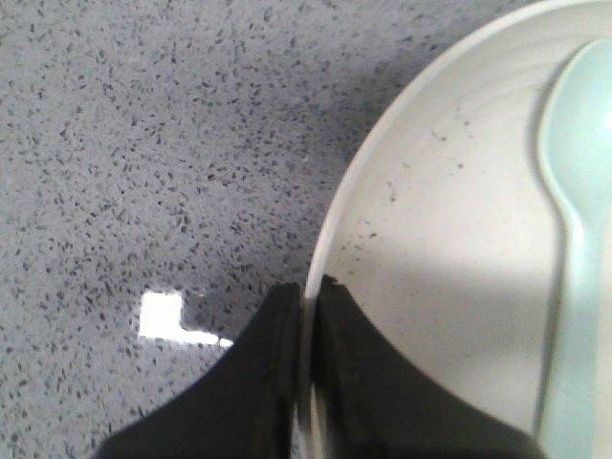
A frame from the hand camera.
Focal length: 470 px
Report the depth value at the spot at (426, 200). (in centimeters) Leave out the unit. 15.7
is the spot at (269, 412) more distant from the lens than the spot at (9, 301)
Answer yes or no. no
Of the spot at (181, 50) and the spot at (338, 375), which has the smaller depth? spot at (338, 375)
